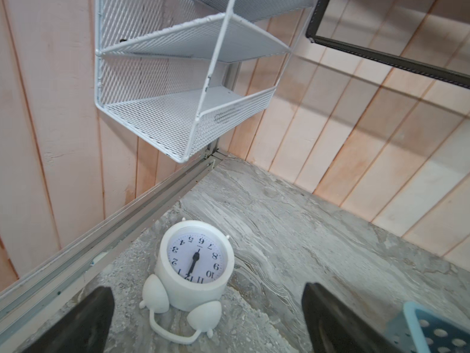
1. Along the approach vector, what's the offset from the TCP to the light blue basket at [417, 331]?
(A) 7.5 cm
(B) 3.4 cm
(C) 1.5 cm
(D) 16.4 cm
(B) 3.4 cm
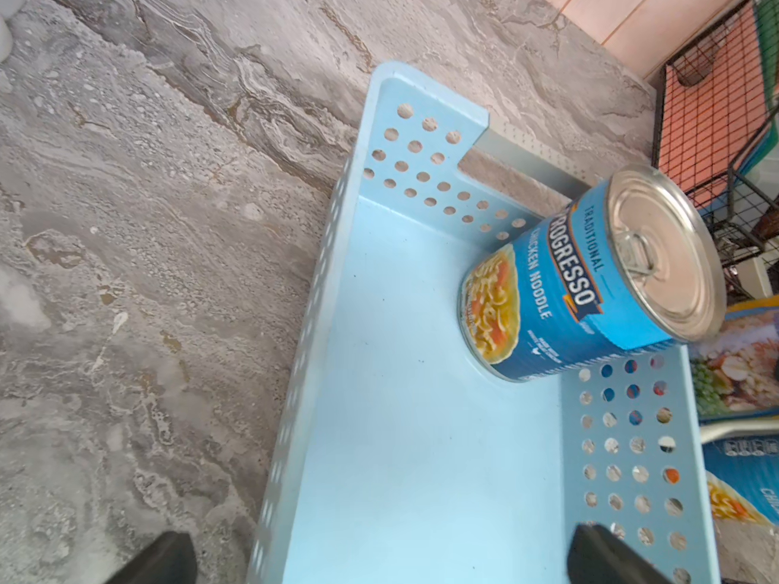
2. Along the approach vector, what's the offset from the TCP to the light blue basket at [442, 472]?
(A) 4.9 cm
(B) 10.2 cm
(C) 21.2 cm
(B) 10.2 cm
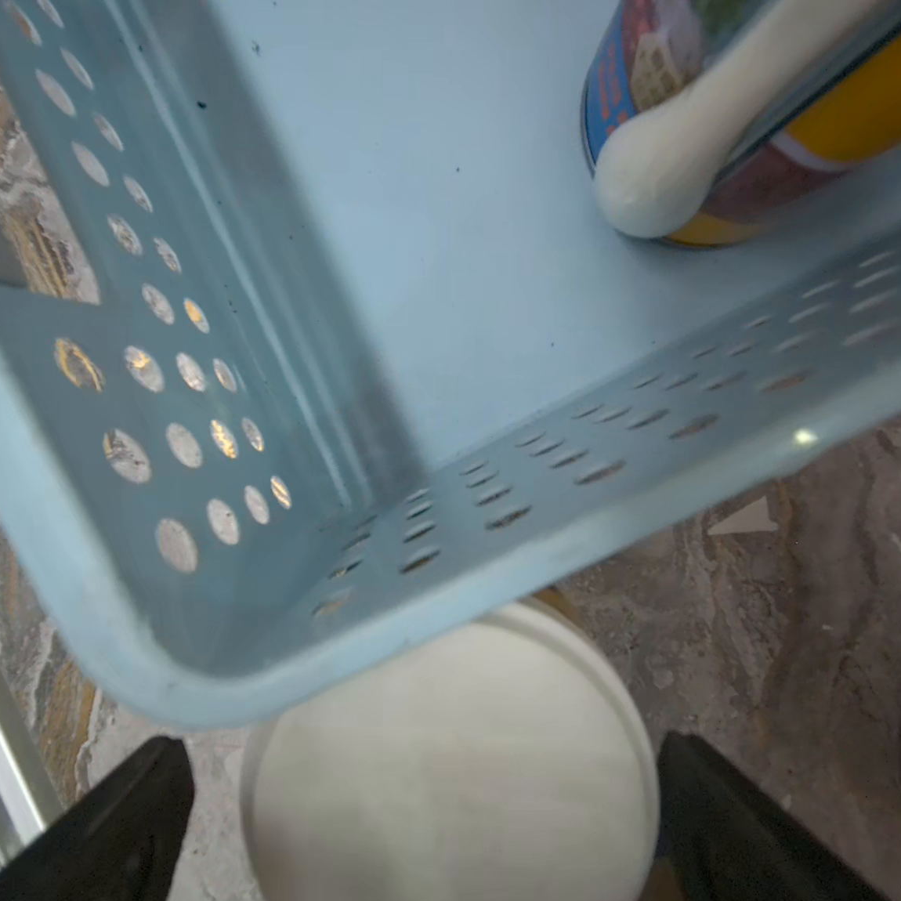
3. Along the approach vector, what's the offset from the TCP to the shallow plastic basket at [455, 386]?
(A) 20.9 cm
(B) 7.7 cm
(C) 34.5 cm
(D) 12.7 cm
(B) 7.7 cm
